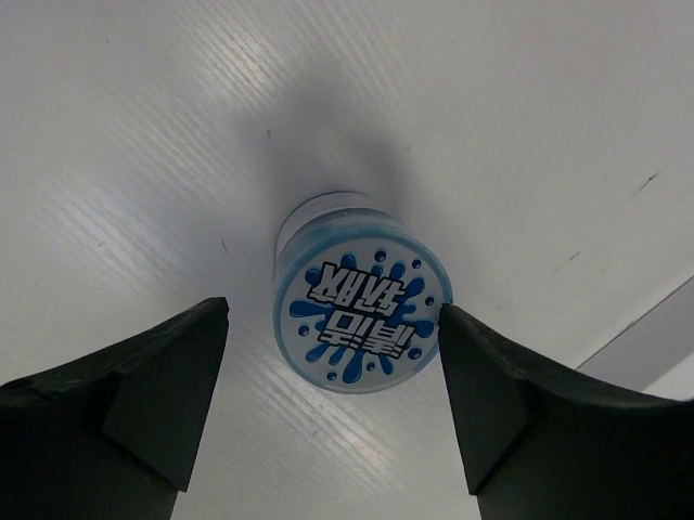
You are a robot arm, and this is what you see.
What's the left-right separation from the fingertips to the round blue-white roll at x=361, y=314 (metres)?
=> 0.011 metres to the right
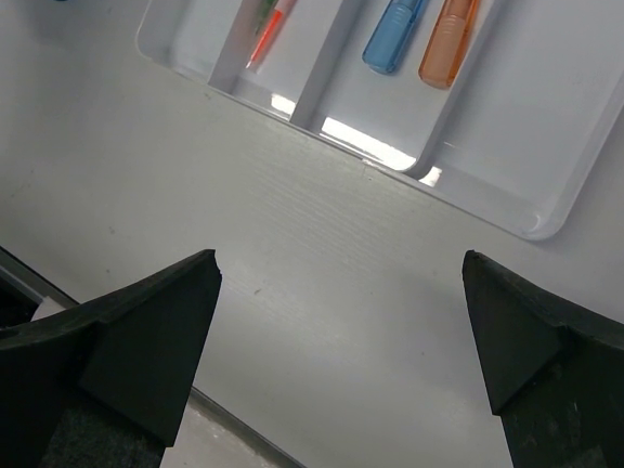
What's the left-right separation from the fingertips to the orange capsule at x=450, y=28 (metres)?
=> 0.072 metres to the right
